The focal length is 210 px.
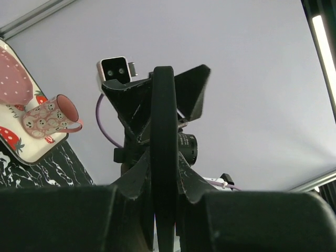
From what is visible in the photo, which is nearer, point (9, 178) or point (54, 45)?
point (9, 178)

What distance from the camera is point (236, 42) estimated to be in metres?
0.716

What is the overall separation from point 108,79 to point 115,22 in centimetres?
49.6

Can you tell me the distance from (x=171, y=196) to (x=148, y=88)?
0.139m

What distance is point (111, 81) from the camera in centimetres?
27.1

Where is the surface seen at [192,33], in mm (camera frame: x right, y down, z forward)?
(82, -327, 708)

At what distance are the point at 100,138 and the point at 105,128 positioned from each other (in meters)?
0.045

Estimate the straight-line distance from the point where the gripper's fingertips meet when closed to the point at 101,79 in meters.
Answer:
0.206

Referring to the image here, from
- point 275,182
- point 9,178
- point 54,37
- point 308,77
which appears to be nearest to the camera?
point 9,178

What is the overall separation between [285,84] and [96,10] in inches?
28.30

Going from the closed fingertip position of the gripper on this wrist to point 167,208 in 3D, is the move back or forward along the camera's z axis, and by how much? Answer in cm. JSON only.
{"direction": "back", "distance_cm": 5.5}

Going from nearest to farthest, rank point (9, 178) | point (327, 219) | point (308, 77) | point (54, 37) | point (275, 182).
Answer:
point (327, 219), point (9, 178), point (54, 37), point (308, 77), point (275, 182)

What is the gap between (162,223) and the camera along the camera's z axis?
0.318 feet

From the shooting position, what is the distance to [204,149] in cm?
80.8

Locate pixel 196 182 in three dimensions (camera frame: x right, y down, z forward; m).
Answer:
(0.012, 0.023, 0.087)

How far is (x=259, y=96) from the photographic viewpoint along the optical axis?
763 millimetres

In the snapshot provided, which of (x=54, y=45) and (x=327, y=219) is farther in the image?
(x=54, y=45)

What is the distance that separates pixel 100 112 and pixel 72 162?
202mm

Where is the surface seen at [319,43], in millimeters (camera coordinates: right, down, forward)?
(1576, -885, 2117)

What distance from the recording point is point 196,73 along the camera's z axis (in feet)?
0.716

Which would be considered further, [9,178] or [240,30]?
[240,30]

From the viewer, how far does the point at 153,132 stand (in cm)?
9.2

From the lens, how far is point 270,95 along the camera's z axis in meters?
0.763

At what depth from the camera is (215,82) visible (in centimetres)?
74.8

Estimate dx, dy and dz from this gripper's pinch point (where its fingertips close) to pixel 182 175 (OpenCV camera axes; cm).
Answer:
(0.8, 0.3, -5.3)

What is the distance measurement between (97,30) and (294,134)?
2.729 ft

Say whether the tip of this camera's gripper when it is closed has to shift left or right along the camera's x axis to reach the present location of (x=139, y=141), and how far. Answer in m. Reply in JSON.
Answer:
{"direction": "left", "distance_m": 0.030}
